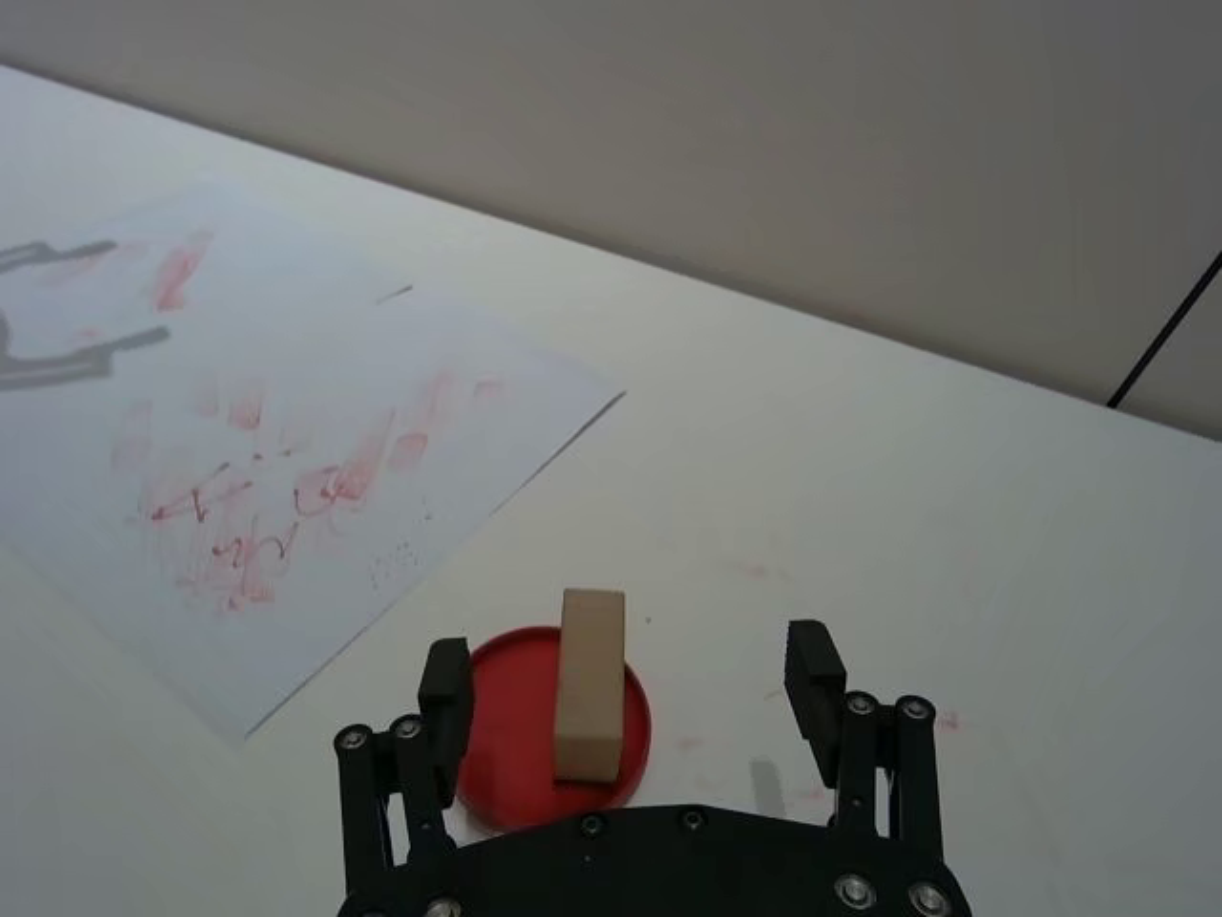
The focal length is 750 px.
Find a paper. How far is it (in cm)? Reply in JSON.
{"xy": [235, 497], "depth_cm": 28.6}
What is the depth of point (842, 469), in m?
0.33
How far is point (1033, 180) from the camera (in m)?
0.34
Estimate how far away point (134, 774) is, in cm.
21.5
